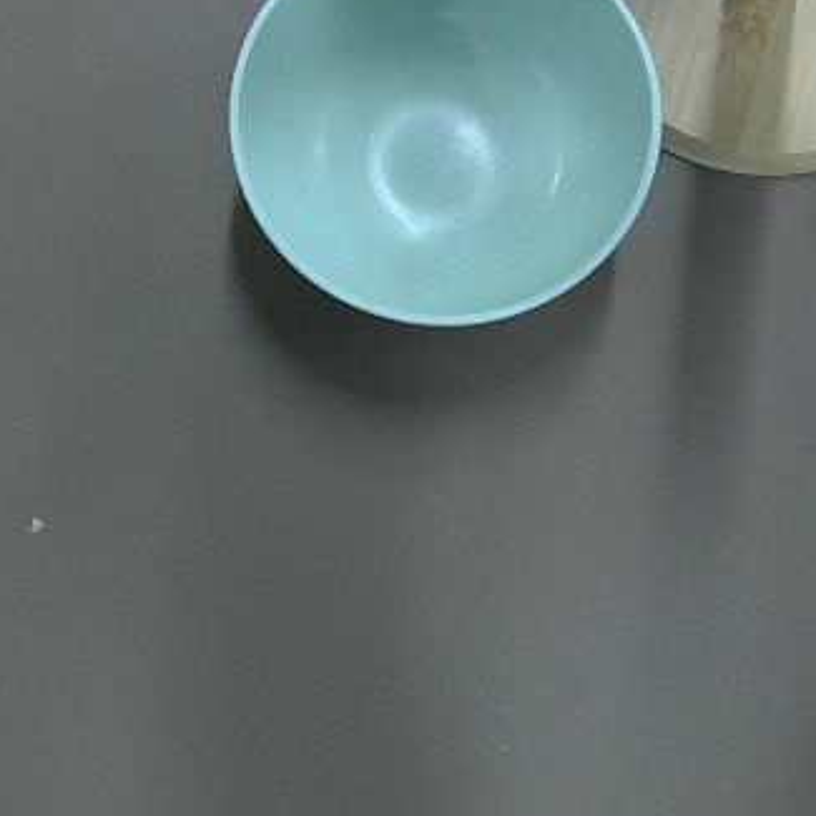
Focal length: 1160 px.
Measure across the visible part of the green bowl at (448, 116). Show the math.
True size ≈ 13.4 cm
Edges: (253, 23), (635, 214)
Size in pixels = sqrt((635 - 253)^2 + (214 - 23)^2) = 427 px
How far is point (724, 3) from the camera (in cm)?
41.5
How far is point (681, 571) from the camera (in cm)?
39.0
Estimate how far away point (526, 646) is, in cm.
38.7
